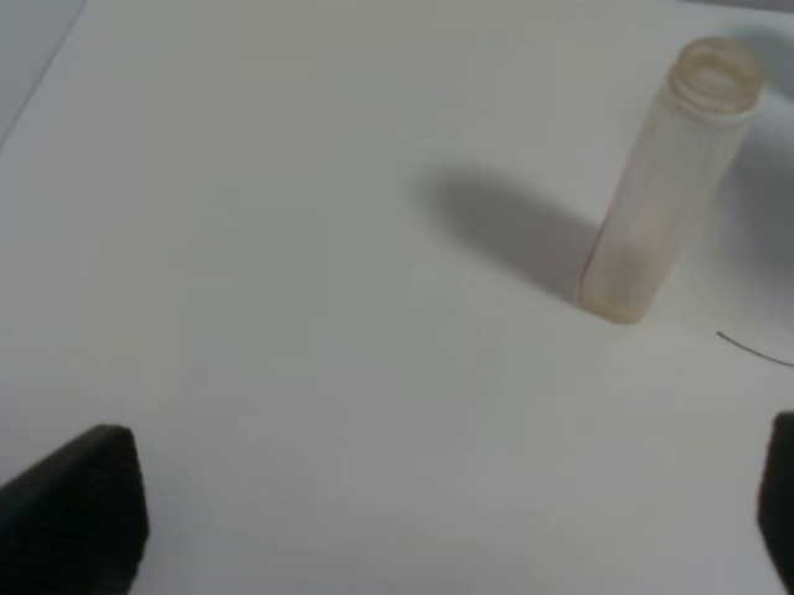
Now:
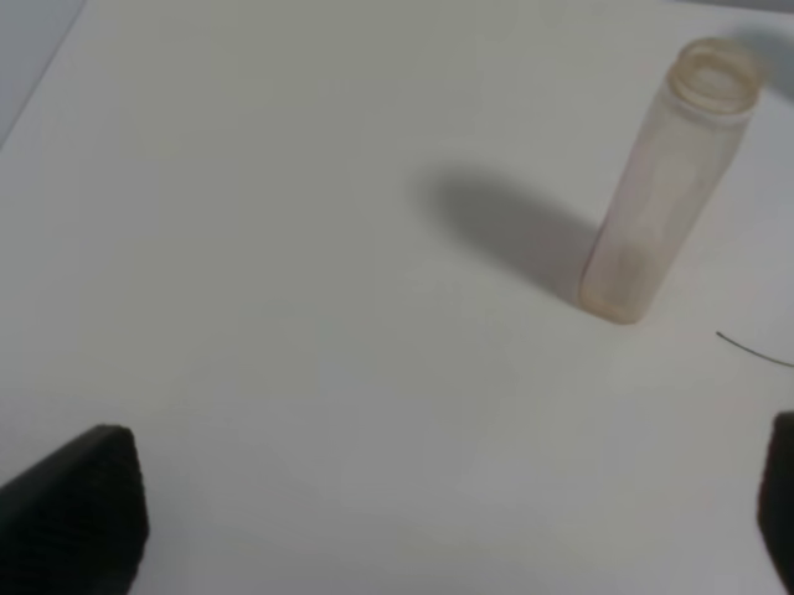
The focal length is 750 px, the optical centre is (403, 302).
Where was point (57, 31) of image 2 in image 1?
[56, 31]
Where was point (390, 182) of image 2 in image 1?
[389, 182]
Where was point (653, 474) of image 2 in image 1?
[653, 474]
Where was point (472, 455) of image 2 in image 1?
[472, 456]
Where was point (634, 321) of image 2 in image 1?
[634, 321]
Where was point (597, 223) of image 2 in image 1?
[597, 224]
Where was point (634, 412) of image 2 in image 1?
[634, 412]
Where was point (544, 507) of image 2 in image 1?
[544, 508]
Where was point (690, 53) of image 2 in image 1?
[691, 54]
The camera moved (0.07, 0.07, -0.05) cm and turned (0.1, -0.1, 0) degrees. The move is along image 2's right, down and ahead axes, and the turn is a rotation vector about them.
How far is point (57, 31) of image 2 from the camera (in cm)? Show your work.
Match in image 1: (56, 31)
Lens distortion: small
Corrected for the turn = (56, 31) rotated by (-0.1, 0.1, 0) degrees = (58, 33)
Shift in y = 33 − 31 = 2 px, too small to triangulate
Estimated depth ≈ 51.6 cm
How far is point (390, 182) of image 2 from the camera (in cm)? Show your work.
Match in image 1: (389, 182)
Lens distortion: small
Corrected for the turn = (389, 182) rotated by (-0.1, 0.1, 0) degrees = (390, 183)
Shift in y = 183 − 182 = 1 px, too small to triangulate
Estimated depth ≈ 46.6 cm
